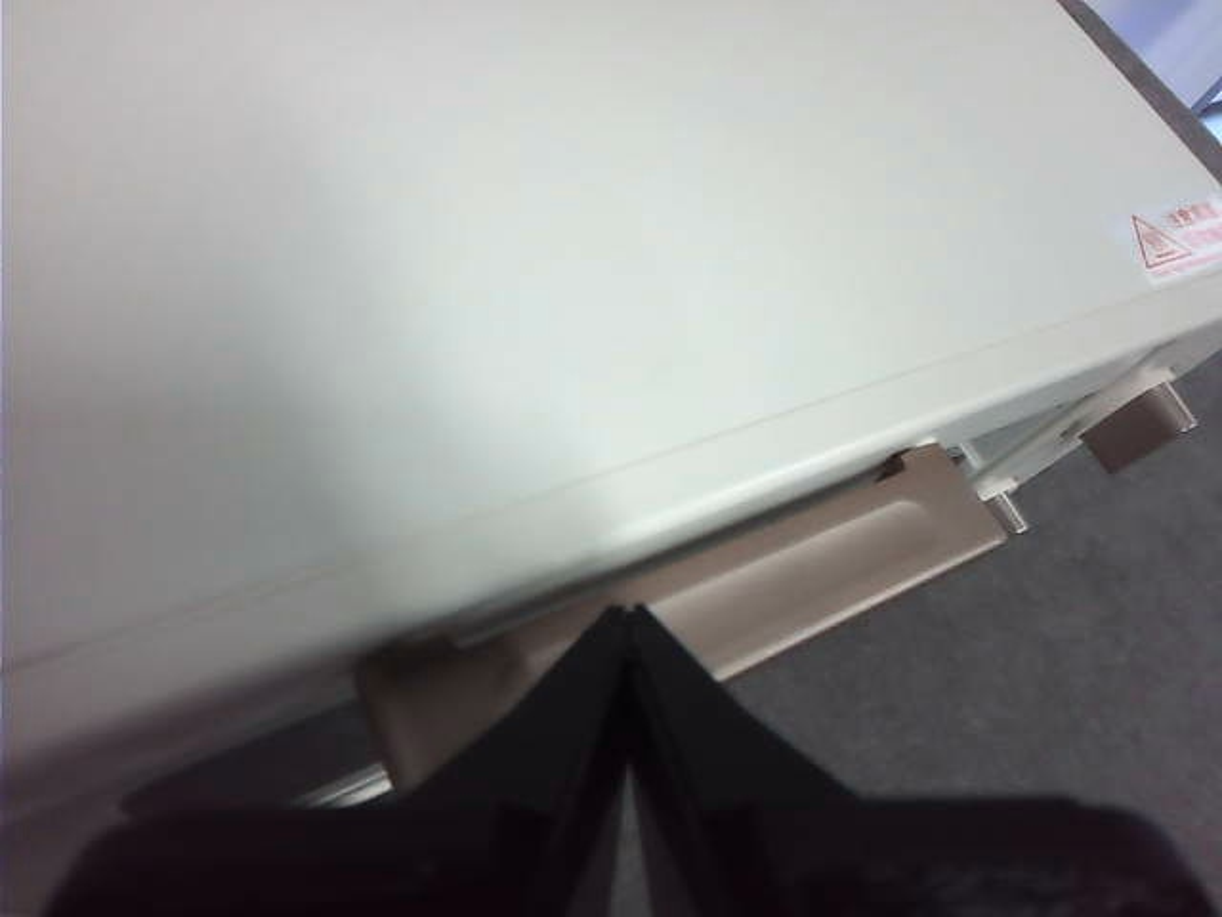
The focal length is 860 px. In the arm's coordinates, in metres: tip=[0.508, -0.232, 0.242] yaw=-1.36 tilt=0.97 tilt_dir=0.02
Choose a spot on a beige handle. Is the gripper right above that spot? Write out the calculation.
Beige handle: at (800, 574)
Where the gripper would land: (597, 713)
Offset right in the picture ≈ 0.044 m
Offset up in the picture ≈ 0.035 m
Picture right, in the arm's axes = (cos(yaw), sin(yaw)) = (cos(-1.36), sin(-1.36)) = (0.209, -0.978)
Picture up, in the arm's axes = (-sin(yaw), cos(yaw)) = (0.978, 0.209)
Move = offset right × picture right + offset up × picture up = 0.044 × (0.209, -0.978) + 0.035 × (0.978, 0.209) = (0.043, -0.036) m
Goal = tip + move = (0.508, -0.232) + (0.043, -0.036) = (0.551, -0.268) m
Distance to move = √(0.043² + (-0.036)²) = 0.056 m
Lined up (within 0.02 m)? 0.056 ≥ 0.02, so no
